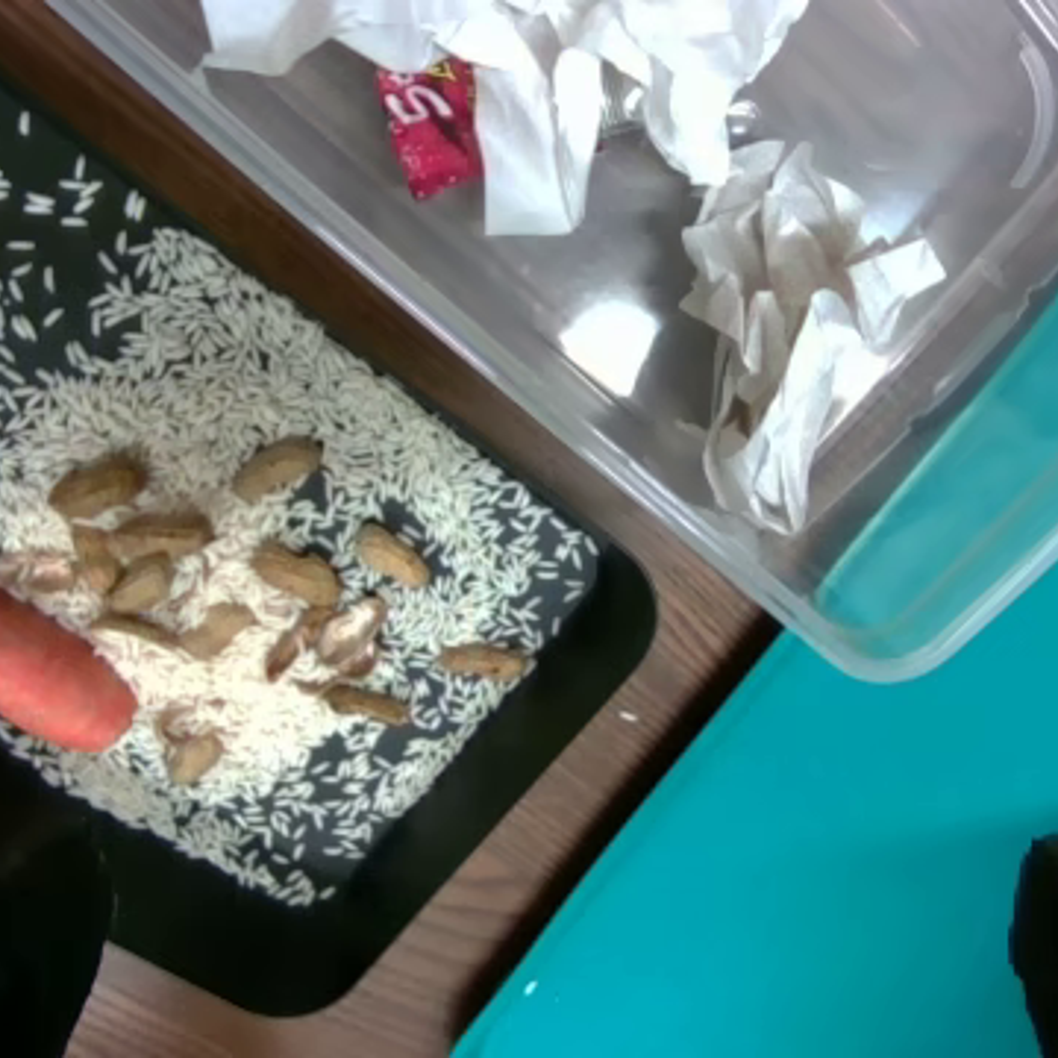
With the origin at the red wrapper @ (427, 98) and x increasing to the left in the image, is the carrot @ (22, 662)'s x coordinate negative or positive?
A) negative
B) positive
B

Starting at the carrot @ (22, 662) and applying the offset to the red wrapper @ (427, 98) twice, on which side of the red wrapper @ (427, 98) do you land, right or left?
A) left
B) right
B

